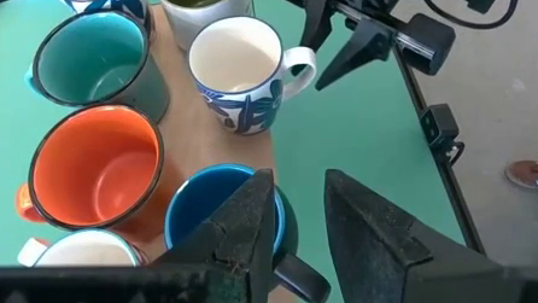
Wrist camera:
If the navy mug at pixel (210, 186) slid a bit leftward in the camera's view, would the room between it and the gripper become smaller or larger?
Larger
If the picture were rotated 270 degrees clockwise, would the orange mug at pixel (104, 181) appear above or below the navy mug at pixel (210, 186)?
Below
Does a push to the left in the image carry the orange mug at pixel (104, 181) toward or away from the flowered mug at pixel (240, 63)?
Away from
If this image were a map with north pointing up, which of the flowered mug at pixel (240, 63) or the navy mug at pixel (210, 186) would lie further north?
The flowered mug
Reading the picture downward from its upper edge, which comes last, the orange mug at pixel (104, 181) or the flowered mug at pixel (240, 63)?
The orange mug
